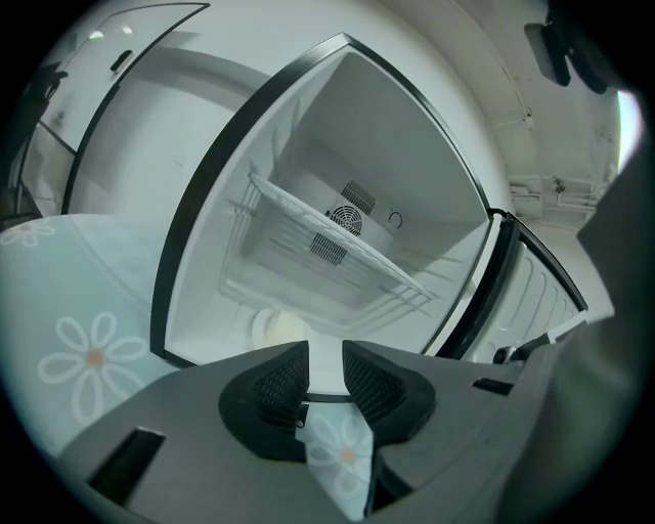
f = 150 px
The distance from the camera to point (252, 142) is 101 mm.
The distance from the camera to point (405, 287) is 329 mm.
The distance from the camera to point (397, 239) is 400 mm.
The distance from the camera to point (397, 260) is 388 mm.
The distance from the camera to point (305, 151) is 281 mm.
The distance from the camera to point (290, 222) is 313 mm.
